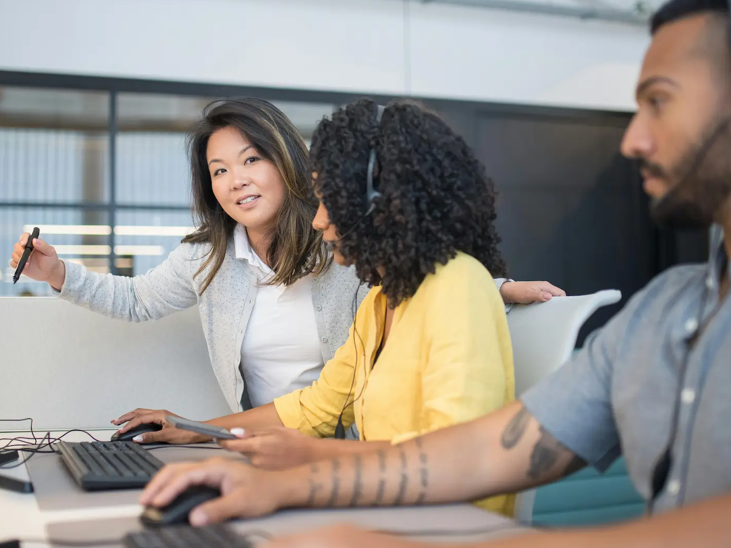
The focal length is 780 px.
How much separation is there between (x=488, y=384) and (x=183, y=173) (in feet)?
12.3

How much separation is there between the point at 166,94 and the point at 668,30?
13.3 ft

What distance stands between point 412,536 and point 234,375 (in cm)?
117

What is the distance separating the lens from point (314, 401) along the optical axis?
5.00 ft

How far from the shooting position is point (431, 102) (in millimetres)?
5018

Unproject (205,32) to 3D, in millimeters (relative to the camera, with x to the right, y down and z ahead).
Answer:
(-938, -1415, 4550)

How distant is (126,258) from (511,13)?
2.99 metres

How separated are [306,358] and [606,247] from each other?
410 centimetres

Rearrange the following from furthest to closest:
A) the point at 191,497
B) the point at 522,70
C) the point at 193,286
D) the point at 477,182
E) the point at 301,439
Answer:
the point at 522,70 > the point at 193,286 > the point at 477,182 > the point at 301,439 > the point at 191,497

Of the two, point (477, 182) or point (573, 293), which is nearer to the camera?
point (477, 182)

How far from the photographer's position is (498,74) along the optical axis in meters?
5.18

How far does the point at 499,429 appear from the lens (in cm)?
92

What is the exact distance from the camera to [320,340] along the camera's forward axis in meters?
1.85

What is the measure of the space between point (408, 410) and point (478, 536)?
18.3 inches

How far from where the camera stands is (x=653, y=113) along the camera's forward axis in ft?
2.54

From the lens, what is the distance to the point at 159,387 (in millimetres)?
1926

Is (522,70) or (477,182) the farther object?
(522,70)

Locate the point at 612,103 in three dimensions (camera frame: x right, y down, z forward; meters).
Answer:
(1.75, -1.20, 5.53)

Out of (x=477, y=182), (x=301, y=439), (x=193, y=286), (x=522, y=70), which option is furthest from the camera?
(x=522, y=70)

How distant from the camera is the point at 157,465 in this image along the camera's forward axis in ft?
3.60

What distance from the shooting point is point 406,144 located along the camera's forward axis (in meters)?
1.29

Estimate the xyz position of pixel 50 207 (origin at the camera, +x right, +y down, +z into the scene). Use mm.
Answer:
(-1750, -371, 4291)

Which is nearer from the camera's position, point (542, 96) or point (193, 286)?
point (193, 286)
